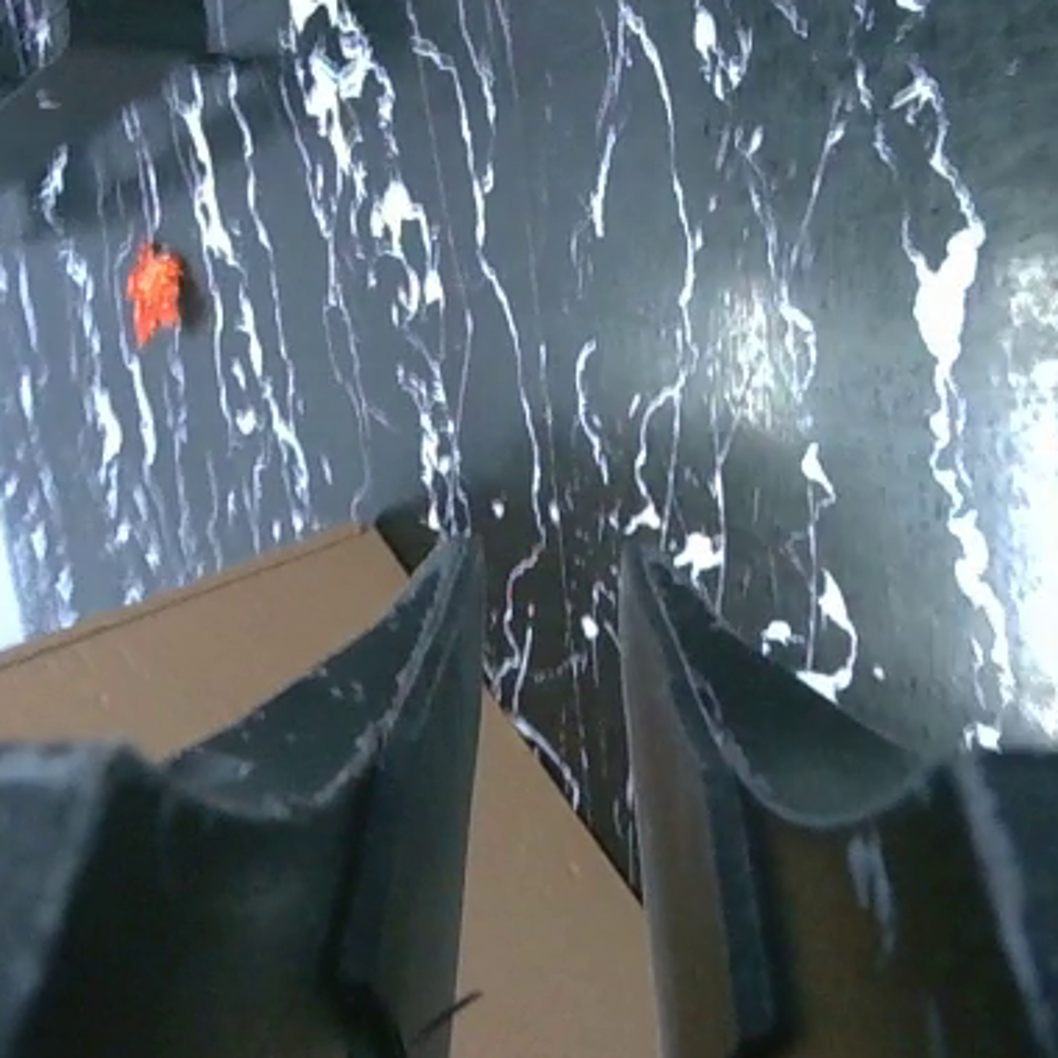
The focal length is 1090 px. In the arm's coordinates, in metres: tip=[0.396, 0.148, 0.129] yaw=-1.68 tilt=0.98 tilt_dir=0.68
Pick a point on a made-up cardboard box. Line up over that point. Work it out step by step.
Made-up cardboard box: at (157, 675)
Spot straight below the gripper: (967, 412)
Error right in the picture ≈ -0.201 m
Error up in the picture ≈ -0.100 m
Picture right, in the arm's axes = (cos(yaw), sin(yaw)) = (cos(-1.68), sin(-1.68)) = (-0.109, -0.994)
Picture up, in the arm's axes = (-sin(yaw), cos(yaw)) = (0.994, -0.109)
Move = error right · picture right + error up · picture up = -0.201 · (-0.109, -0.994) + (-0.100) · (0.994, -0.109) = (-0.077, 0.211) m
New position = tip + move = (0.396, 0.148) + (-0.077, 0.211) = (0.319, 0.359) m
Length of the move = √((-0.077)² + 0.211²) = 0.225 m
Lined up to begin with (within 0.02 m)? 0.225 ≥ 0.02, so no
